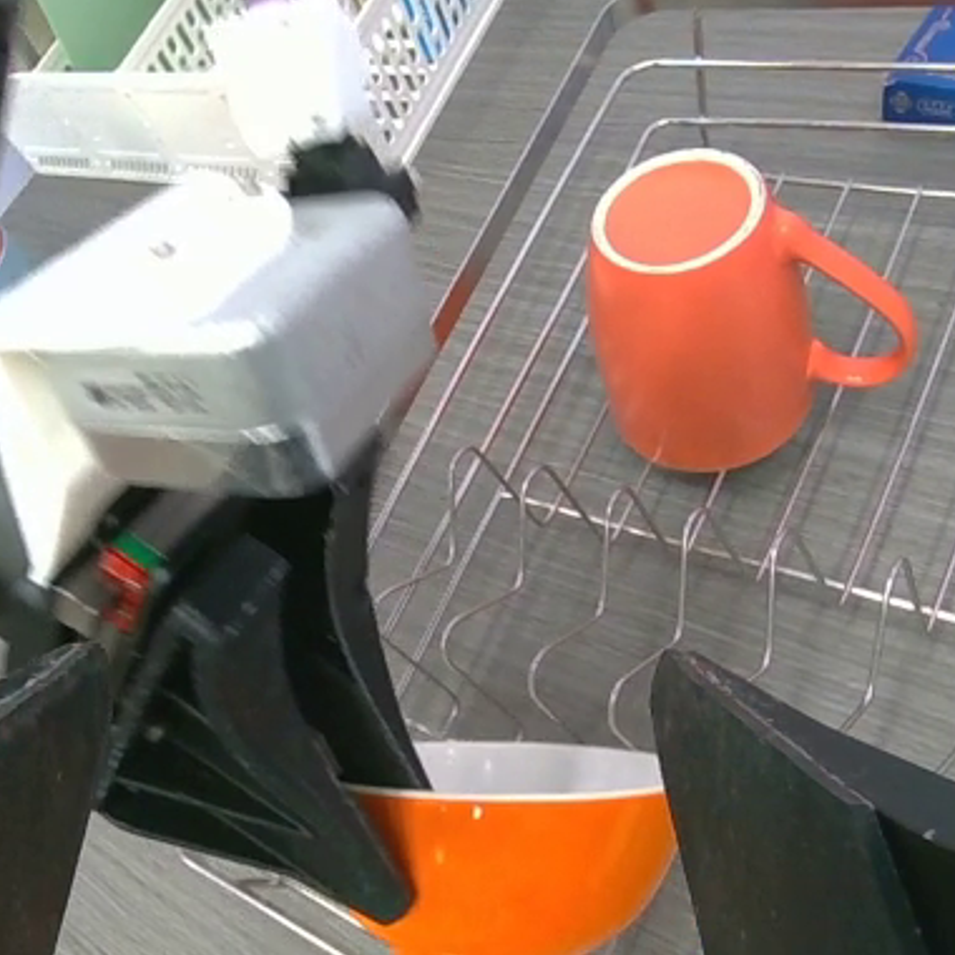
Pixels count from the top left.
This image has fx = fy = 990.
To get the orange handled mug centred in the shot as soon as possible, should the camera turn left or right? Answer: right
Taking rightward in the camera view as positive, is the sideways position of the orange handled mug minus that of the gripper positive or negative? Answer: positive
If you cut the photo in half but wanted to keep the part of the dish rack at (951, 571), which half would you throw away, left or right? Answer: left
